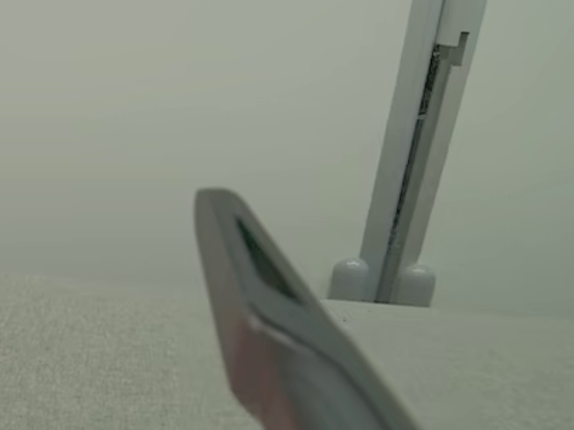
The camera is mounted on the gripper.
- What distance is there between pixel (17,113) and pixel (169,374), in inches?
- About 16.7 inches.
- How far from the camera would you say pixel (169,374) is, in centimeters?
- Pixel (169,374) sits about 38.3 centimeters away.
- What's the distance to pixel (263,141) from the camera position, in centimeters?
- 75.9 centimeters, roughly.
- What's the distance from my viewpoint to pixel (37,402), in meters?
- It's about 0.340 meters away.
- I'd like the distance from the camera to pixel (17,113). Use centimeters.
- The depth is 69.5 centimeters.
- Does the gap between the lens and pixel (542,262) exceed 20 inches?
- yep
